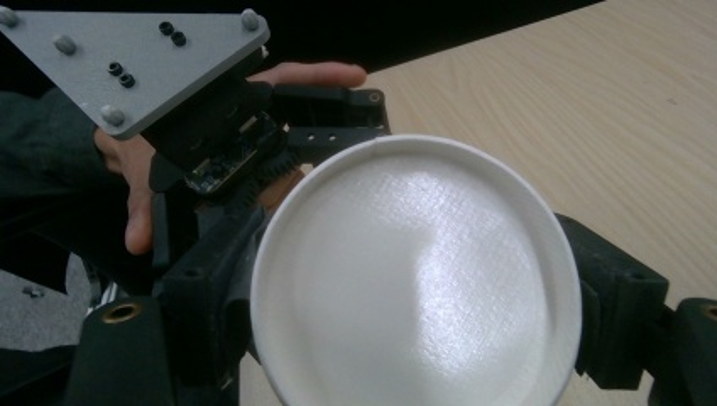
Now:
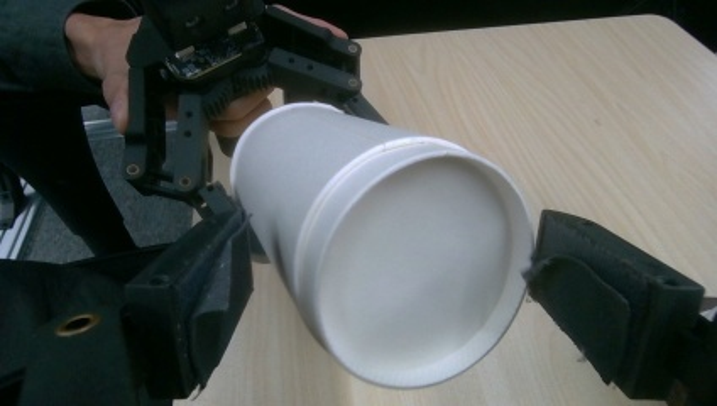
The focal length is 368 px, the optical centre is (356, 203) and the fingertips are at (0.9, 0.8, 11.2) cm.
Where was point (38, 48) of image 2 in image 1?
[75, 157]
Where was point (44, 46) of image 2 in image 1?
[80, 155]
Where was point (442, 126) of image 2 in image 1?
[485, 140]
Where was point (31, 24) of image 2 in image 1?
[67, 137]
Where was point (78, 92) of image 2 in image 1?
[115, 186]
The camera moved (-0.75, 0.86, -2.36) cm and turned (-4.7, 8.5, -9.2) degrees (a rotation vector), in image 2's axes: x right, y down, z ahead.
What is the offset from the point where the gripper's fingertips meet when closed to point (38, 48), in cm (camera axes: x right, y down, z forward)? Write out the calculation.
In image 1: (75, 157)
Lens distortion: small
Corrected for the turn = (75, 157) rotated by (4.7, -8.5, 9.2) degrees = (-14, 60)
Shift in x = -14 − 38 = -52 px
Pixels from centre = -14 − 356 = -370 px
Depth = (focal length × move right − pixels from centre × move ahead) / shift = (368 × (-0.75) − (-370) × (-2.36)) / (-52) = (-276 − 873.2) / (-52) = -1149.2 / (-52) = 22.1 cm
Right of the camera ≈ -19.3 cm
Down from the camera ≈ -9.4 cm
Offset = (right, down, depth) − fingertips = (-19.3, -9.4, 22.1) − (0.9, 0.8, 11.2) = (-20.2, -10.2, 10.9) cm
Between the fingers? no
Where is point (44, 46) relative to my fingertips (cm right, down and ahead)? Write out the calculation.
In image 1: (80, 155)
Lens distortion: small
Corrected for the turn = (80, 155) rotated by (4.7, -8.5, 9.2) degrees = (-8, 59)
Shift in x = -8 − 44 = -52 px
Pixels from centre = -8 − 356 = -364 px
Depth = (focal length × move right − pixels from centre × move ahead) / shift = (368 × (-0.75) − (-364) × (-2.36)) / (-52) = (-276 − 859.04) / (-52) = -1135.04 / (-52) = 21.8 cm
Right of the camera ≈ -18.6 cm
Down from the camera ≈ -9.5 cm
Offset = (right, down, depth) − fingertips = (-18.6, -9.5, 21.8) − (0.9, 0.8, 11.2) = (-19.5, -10.3, 10.6) cm
Between the fingers? no
